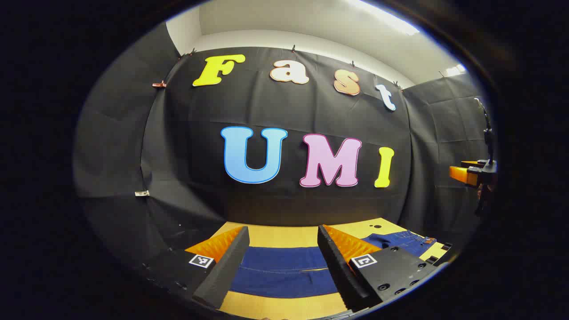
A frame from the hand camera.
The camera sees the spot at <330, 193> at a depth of 25.9 inches.
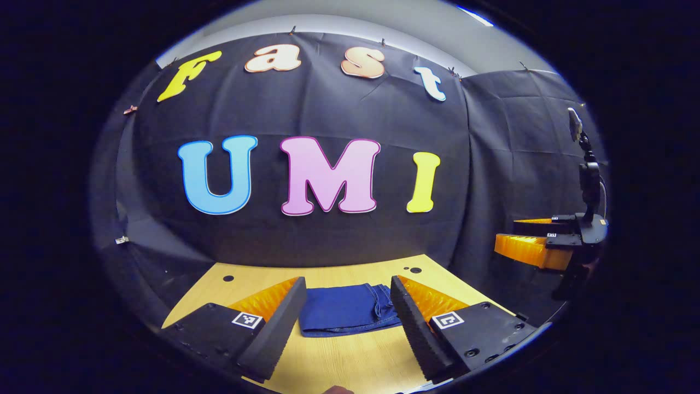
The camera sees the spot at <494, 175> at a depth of 26.6 inches.
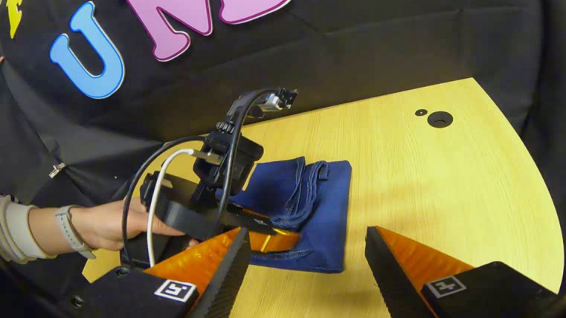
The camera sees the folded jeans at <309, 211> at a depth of 14.3 inches.
